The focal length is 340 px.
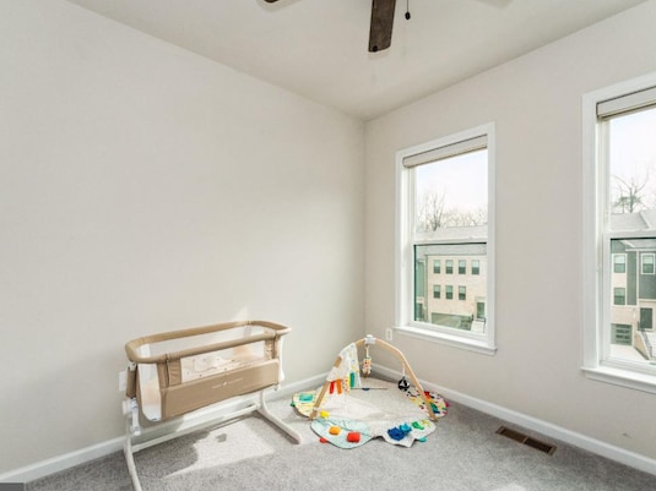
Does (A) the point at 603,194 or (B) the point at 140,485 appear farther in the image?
(A) the point at 603,194

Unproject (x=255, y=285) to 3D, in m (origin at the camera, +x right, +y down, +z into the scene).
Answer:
(-0.56, 0.31, 2.62)

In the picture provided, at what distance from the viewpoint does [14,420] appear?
5.65 ft

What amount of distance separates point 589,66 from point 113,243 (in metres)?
2.98

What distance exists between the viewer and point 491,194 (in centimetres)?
246

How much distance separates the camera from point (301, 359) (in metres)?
2.90

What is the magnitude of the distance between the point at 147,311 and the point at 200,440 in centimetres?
87

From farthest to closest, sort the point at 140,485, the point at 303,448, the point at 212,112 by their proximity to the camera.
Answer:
the point at 212,112, the point at 303,448, the point at 140,485

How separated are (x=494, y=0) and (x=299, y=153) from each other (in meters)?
1.65

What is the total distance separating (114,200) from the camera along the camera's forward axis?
203 cm

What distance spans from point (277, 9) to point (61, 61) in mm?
1202

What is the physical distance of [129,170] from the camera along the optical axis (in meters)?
2.08

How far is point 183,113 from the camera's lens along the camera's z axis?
2.28 metres

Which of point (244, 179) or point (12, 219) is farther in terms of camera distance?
point (244, 179)

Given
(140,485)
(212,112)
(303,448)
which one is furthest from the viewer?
(212,112)

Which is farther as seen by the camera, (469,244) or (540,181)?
(469,244)

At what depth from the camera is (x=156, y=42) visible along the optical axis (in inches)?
85.6

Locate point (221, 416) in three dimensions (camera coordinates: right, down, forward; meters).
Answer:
(-0.73, 1.18, 2.33)

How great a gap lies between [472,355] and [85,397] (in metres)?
2.53

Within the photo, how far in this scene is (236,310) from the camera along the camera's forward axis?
251cm

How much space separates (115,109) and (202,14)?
750mm

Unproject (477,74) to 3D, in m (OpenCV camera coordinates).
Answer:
(1.11, -1.27, 2.53)

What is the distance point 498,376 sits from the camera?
7.87 ft
